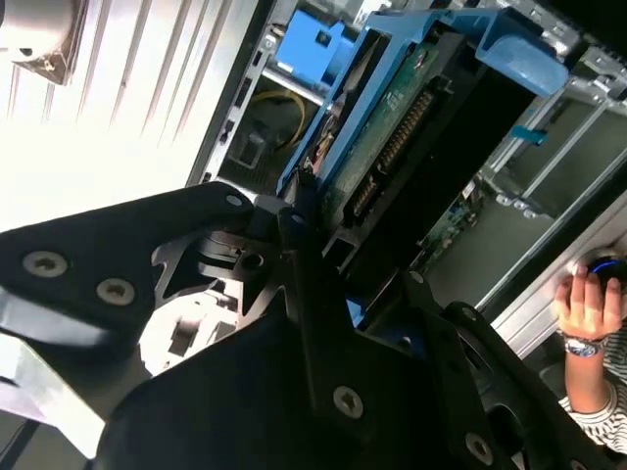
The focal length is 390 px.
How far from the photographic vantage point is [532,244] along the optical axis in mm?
395

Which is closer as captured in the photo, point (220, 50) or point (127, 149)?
point (220, 50)

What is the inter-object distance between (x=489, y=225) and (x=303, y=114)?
0.278 meters

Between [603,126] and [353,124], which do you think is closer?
[353,124]

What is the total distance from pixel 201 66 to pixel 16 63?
0.223 m

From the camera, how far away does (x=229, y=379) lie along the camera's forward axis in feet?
0.213

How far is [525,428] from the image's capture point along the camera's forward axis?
9.0 cm

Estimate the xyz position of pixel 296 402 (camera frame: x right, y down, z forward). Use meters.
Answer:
(-0.003, 0.029, 0.066)

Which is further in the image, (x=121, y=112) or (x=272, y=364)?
(x=121, y=112)

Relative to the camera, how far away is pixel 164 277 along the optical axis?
0.305ft

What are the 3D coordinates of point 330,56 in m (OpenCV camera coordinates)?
(0.015, -0.138, 0.302)

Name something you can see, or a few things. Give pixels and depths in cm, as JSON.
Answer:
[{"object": "disk", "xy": [392, 127], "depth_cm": 11.7}]

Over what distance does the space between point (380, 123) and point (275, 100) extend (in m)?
0.375

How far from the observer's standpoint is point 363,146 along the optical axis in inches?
5.23

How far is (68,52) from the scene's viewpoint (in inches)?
17.80

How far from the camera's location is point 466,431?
70 mm

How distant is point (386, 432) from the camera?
67 millimetres

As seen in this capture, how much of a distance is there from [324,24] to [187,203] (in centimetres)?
24.7
